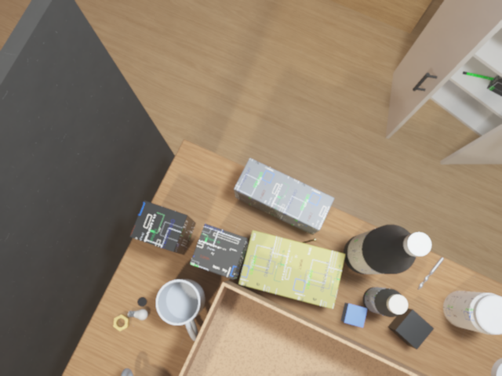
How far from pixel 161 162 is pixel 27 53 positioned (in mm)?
648

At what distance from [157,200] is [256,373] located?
1.236 feet

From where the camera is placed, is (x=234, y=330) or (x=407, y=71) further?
(x=407, y=71)

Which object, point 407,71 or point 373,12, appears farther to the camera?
point 373,12

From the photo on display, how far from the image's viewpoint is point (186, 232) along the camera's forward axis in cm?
81.2

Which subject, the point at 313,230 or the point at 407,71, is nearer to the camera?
the point at 313,230

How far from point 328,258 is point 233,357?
10.07 inches

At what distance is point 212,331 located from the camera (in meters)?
0.85

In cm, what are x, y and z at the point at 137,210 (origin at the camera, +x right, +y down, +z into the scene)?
(-27.9, 5.5, 111.4)

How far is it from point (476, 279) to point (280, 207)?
0.41 meters

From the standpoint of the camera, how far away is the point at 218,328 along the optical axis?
33.38 inches

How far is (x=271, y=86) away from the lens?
1.84 meters

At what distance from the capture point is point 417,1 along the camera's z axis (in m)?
1.69

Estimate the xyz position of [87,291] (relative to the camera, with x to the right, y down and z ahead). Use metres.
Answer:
(-0.369, 0.235, 1.024)

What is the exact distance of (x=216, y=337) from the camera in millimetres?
845

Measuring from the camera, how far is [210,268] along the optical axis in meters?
0.68

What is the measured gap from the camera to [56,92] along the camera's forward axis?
1.885 feet
